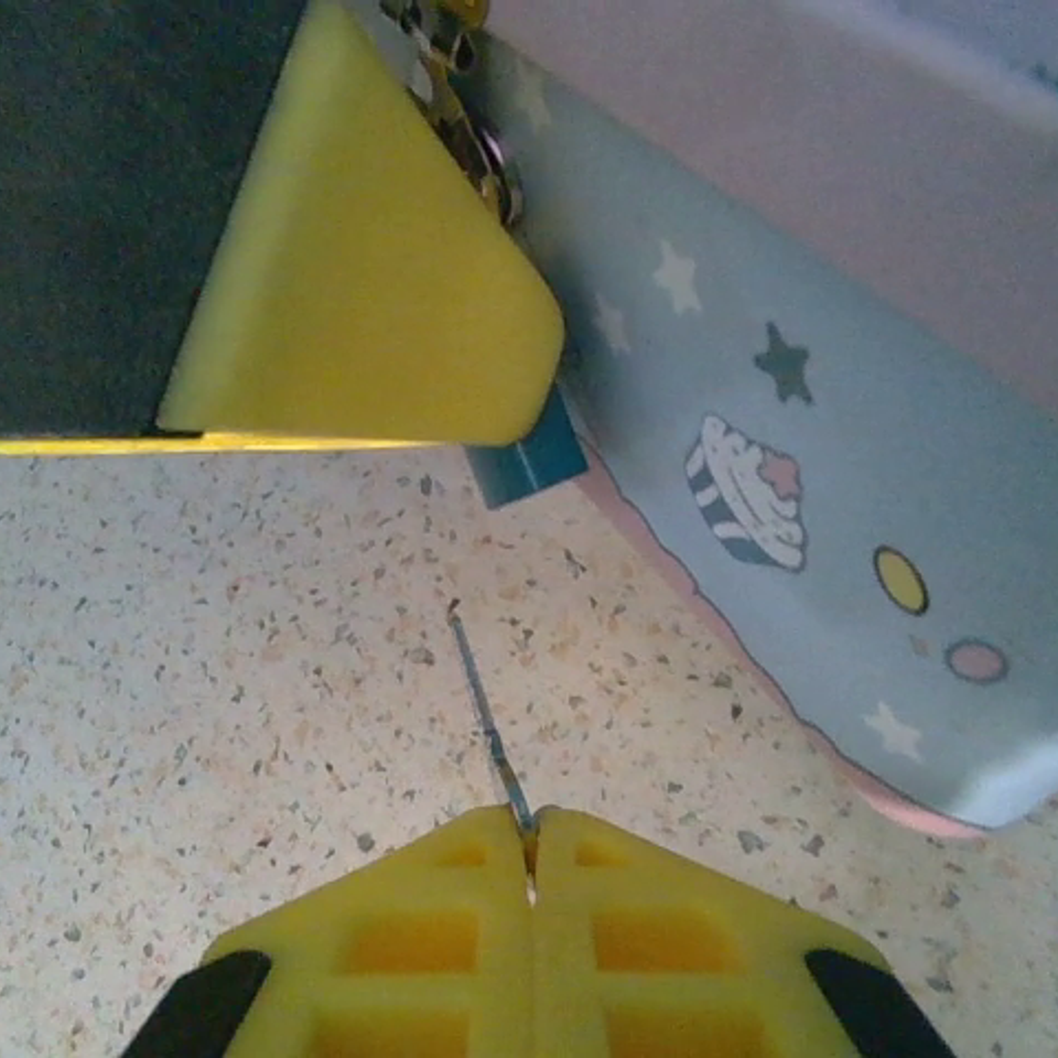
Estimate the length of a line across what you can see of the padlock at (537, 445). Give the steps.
True span: about 1.2 cm
Edges: (475, 473), (574, 430)
Apparent span = sqrt((574 - 475)^2 + (473 - 430)^2) = 108 px
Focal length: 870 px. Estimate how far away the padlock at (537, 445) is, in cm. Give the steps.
Depth = focal length * true span / apparent span = 870 * 1.2 / 108 = 9.7 cm
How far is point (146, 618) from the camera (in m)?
0.205
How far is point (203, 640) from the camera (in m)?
0.196
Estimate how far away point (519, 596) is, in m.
0.171
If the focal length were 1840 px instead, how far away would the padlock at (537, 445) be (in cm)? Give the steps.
Depth = focal length * true span / apparent span = 1840 * 1.2 / 108 = 20.4 cm
